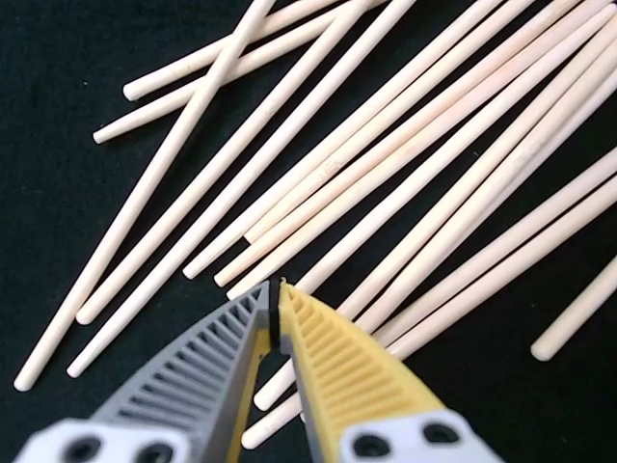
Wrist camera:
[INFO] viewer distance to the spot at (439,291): 0.130 meters
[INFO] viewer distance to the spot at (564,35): 0.135 meters
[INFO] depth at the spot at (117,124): 0.154 meters
